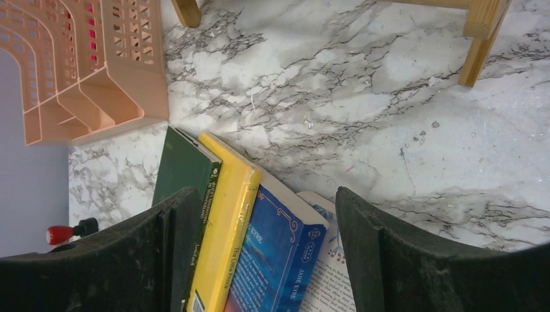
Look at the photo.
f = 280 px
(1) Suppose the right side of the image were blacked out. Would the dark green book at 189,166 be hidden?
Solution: no
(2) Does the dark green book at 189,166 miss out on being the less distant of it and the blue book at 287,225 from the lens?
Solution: yes
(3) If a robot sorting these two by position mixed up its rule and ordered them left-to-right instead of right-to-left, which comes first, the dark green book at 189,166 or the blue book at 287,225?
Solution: the dark green book
